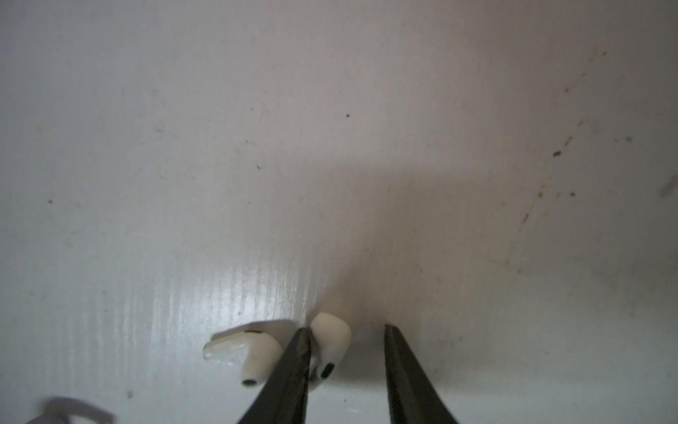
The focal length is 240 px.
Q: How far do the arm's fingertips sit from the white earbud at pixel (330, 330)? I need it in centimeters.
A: 0.7
